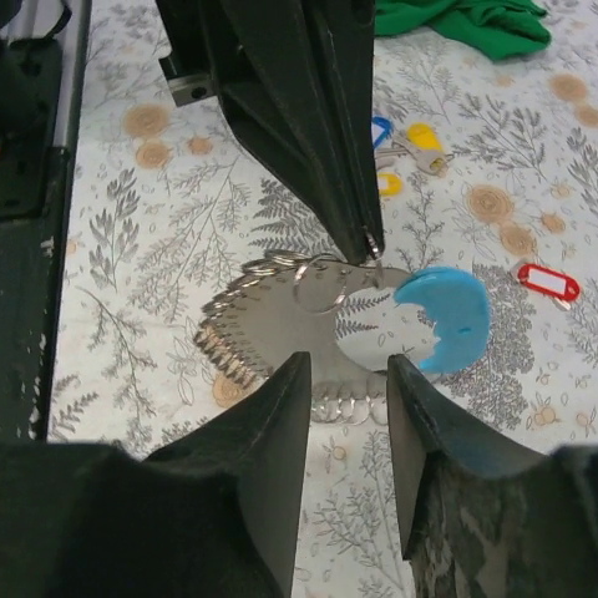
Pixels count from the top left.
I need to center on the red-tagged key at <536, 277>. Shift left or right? right
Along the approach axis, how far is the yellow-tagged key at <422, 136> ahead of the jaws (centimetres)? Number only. 31.1
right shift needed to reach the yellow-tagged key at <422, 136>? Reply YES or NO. YES
